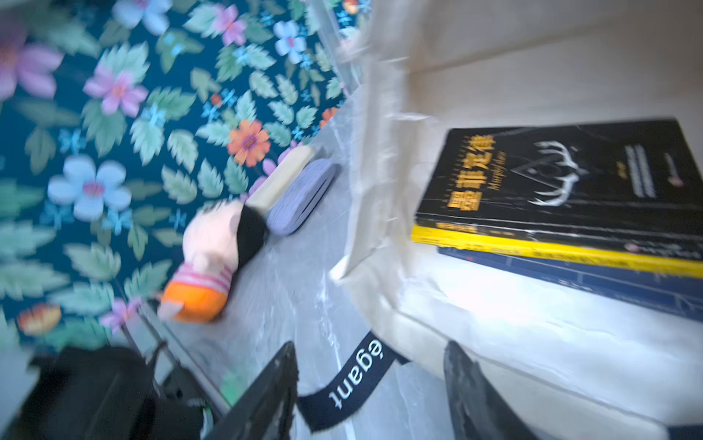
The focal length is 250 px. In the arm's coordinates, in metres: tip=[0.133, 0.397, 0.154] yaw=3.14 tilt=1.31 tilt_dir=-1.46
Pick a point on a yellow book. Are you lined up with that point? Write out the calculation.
Yellow book: at (462, 240)
Spot straight below the gripper: (436, 426)
Offset right in the image ≈ 0.059 m
Offset up in the image ≈ 0.123 m
Image right, in the arm's axes = (cos(yaw), sin(yaw)) = (cos(3.14), sin(3.14)) = (-1.000, 0.002)
Image up, in the arm's axes = (-sin(yaw), cos(yaw)) = (-0.002, -1.000)
Move = offset right * image right + offset up * image up = 0.059 * (-1.000, 0.002) + 0.123 * (-0.002, -1.000) = (-0.059, -0.123) m
Target = tip + move = (0.133, 0.397) + (-0.059, -0.123) = (0.074, 0.274) m
Length of the move = sqrt((-0.059)^2 + (-0.123)^2) = 0.136 m
Lined up (within 0.02 m)? 0.136 >= 0.02, so no
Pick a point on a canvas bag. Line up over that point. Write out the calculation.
Canvas bag: at (591, 364)
Spot straight below the gripper: (436, 426)
Offset right in the image ≈ 0.115 m
Offset up in the image ≈ 0.026 m
Image right, in the arm's axes = (cos(yaw), sin(yaw)) = (cos(3.14), sin(3.14)) = (-1.000, 0.002)
Image up, in the arm's axes = (-sin(yaw), cos(yaw)) = (-0.002, -1.000)
Move = offset right * image right + offset up * image up = 0.115 * (-1.000, 0.002) + 0.026 * (-0.002, -1.000) = (-0.115, -0.026) m
Target = tip + move = (0.133, 0.397) + (-0.115, -0.026) = (0.018, 0.371) m
Length of the move = sqrt((-0.115)^2 + (-0.026)^2) = 0.118 m
Lined up before the move (within 0.02 m)? 0.118 >= 0.02, so no
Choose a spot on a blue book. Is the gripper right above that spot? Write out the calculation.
Blue book: at (650, 289)
Spot straight below the gripper: (436, 426)
Offset right in the image ≈ 0.165 m
Offset up in the image ≈ 0.057 m
Image right, in the arm's axes = (cos(yaw), sin(yaw)) = (cos(3.14), sin(3.14)) = (-1.000, 0.002)
Image up, in the arm's axes = (-sin(yaw), cos(yaw)) = (-0.002, -1.000)
Move = offset right * image right + offset up * image up = 0.165 * (-1.000, 0.002) + 0.057 * (-0.002, -1.000) = (-0.165, -0.057) m
Target = tip + move = (0.133, 0.397) + (-0.165, -0.057) = (-0.032, 0.340) m
Length of the move = sqrt((-0.165)^2 + (-0.057)^2) = 0.175 m
Lined up (within 0.02 m)? 0.175 >= 0.02, so no
